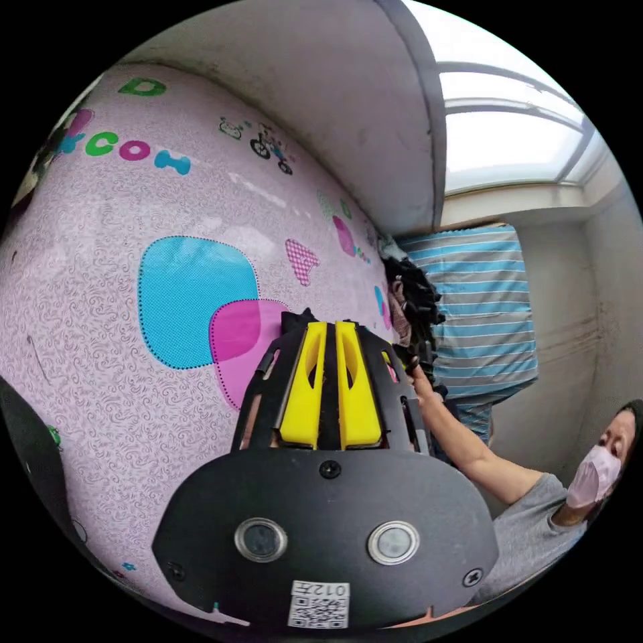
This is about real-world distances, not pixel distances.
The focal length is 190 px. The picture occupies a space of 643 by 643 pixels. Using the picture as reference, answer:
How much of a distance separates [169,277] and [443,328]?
1375mm

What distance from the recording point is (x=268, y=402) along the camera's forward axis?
0.07 meters

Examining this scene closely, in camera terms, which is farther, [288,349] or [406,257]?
[406,257]

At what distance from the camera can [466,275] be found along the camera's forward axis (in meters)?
1.03

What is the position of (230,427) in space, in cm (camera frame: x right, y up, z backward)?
(-9.9, -10.7, -16.9)

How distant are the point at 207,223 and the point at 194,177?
0.07 meters

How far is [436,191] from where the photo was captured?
707 mm

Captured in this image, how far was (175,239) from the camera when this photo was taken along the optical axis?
0.15 meters

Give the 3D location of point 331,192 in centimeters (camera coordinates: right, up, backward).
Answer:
(2.6, 45.8, -54.8)

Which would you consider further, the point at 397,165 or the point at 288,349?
the point at 397,165

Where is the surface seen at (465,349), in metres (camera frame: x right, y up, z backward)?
(0.969, -0.151, -1.061)

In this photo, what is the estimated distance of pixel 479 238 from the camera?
3.131 feet

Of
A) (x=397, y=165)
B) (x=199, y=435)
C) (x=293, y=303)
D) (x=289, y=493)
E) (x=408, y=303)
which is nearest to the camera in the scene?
(x=289, y=493)

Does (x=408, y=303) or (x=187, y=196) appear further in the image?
(x=408, y=303)

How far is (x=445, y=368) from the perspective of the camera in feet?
3.77

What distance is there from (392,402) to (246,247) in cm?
24.7

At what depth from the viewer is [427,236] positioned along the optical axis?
1167 millimetres

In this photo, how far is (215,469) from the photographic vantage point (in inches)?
1.70

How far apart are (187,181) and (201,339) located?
0.20 m

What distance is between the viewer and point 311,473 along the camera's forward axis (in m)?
0.04

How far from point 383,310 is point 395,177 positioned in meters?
0.59

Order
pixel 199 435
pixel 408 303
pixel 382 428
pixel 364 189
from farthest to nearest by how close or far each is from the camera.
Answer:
pixel 408 303 > pixel 364 189 > pixel 199 435 > pixel 382 428

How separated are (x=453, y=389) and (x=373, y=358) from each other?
1465 millimetres
